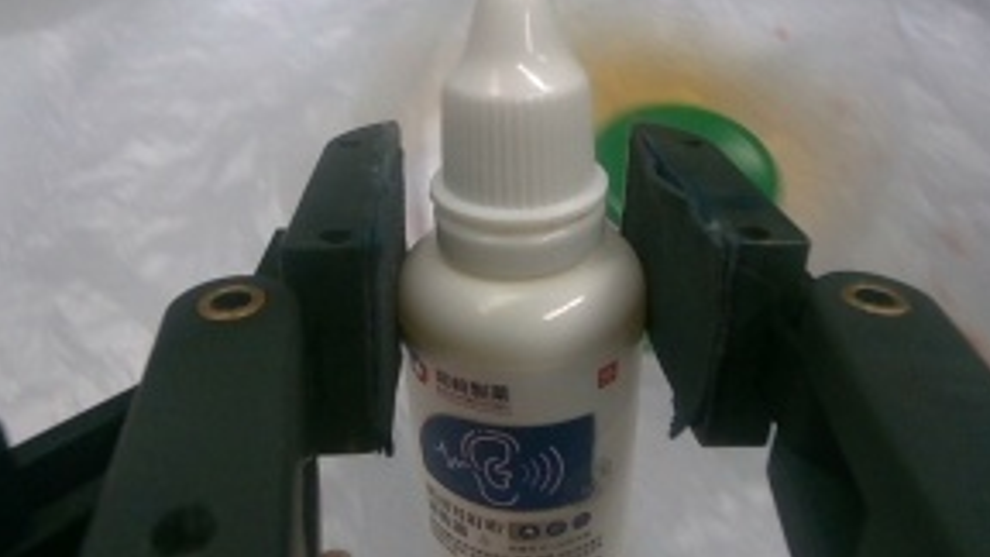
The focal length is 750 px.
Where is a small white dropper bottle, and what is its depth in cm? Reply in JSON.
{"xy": [520, 338], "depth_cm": 7.9}
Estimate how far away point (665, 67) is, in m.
0.244
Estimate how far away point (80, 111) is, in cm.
21.7
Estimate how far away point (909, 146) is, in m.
0.224
